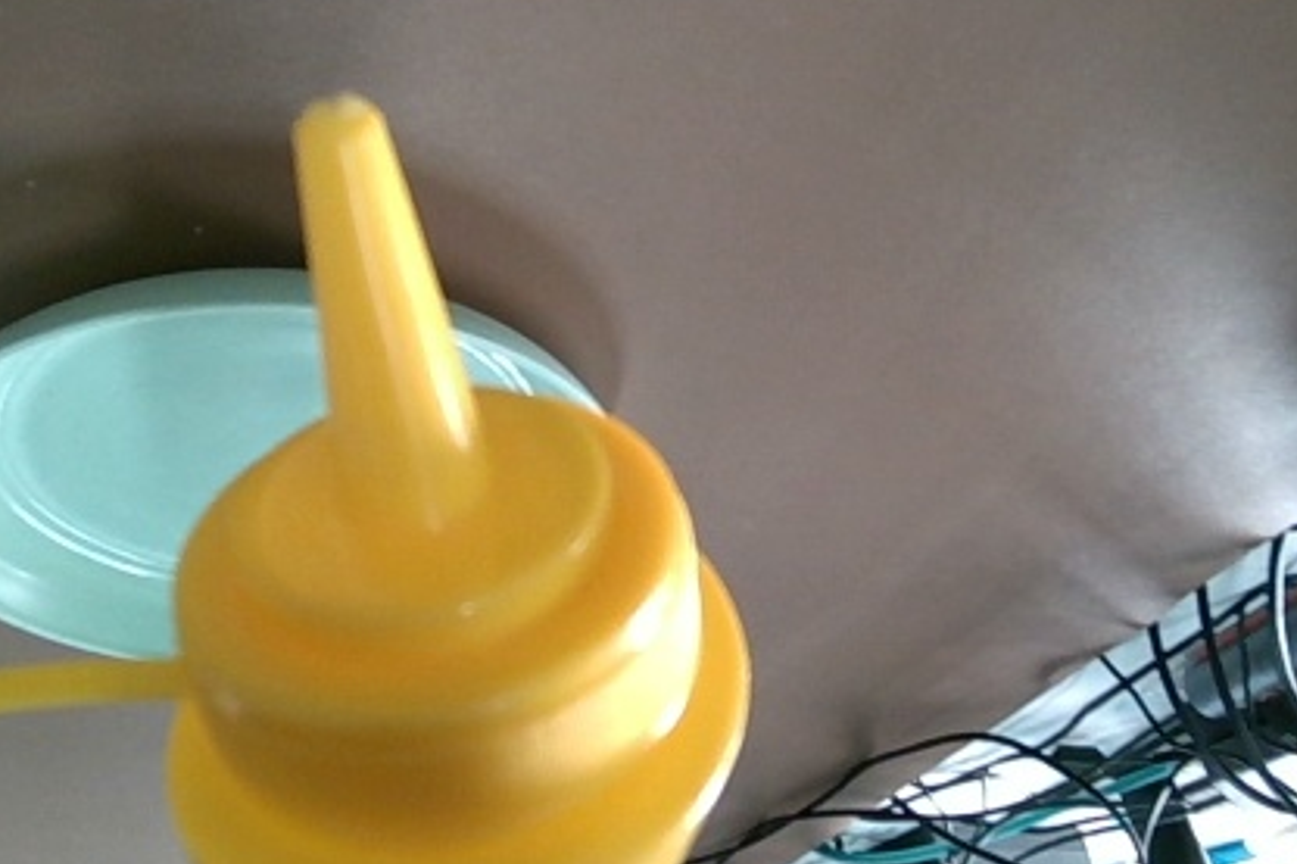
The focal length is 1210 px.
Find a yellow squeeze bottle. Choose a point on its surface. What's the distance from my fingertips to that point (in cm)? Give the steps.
Where the fingertips would meet: pixel (564, 847), depth ≈ 16.4 cm
Yellow squeeze bottle: pixel (459, 728), depth ≈ 8.6 cm
Ahead = object depth - fingertip depth = 8.6 - 16.4 = -7.8 cm
Right of the fingertips ≈ -0.2 cm
Down from the fingertips ≈ -3.7 cm
Total distance = √(ahead² + right² + down²) = √((-7.8)² + (-0.2)² + (-3.7)²) = 8.6 cm
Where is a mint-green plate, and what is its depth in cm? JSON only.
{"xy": [51, 478], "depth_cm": 34.3}
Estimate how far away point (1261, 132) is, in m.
0.311
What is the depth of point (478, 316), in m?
0.301
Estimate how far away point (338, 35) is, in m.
0.246
